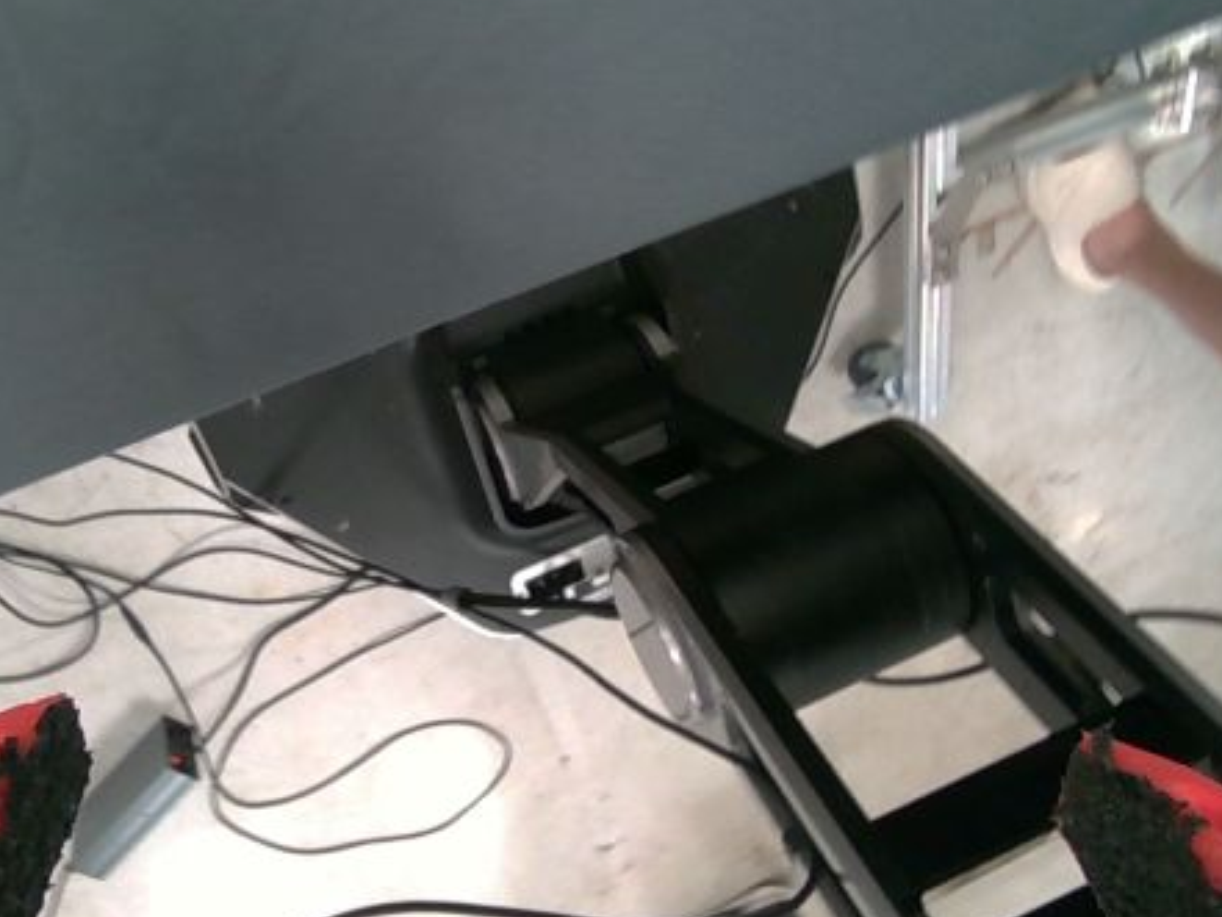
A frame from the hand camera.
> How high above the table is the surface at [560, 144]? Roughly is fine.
~0.00 meters
